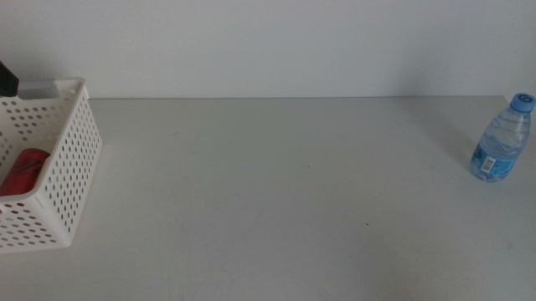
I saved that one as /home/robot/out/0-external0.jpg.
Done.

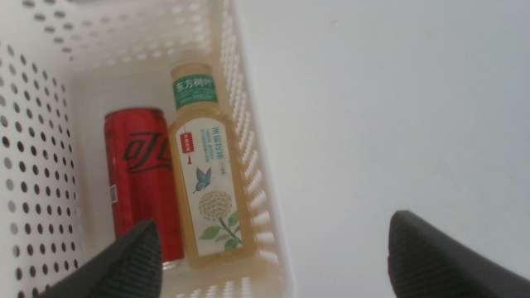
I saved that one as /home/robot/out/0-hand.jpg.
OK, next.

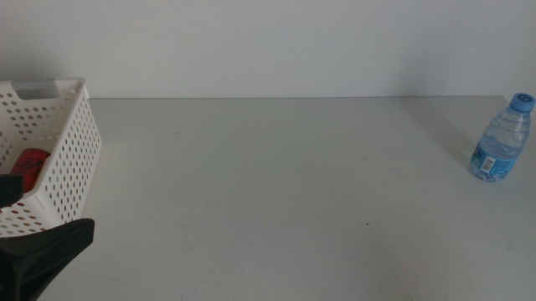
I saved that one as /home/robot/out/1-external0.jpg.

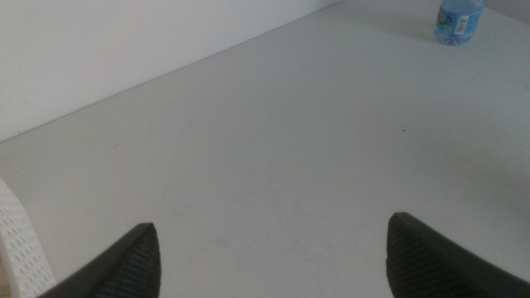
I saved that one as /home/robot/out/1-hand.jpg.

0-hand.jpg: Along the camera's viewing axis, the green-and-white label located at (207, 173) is 30.9cm out.
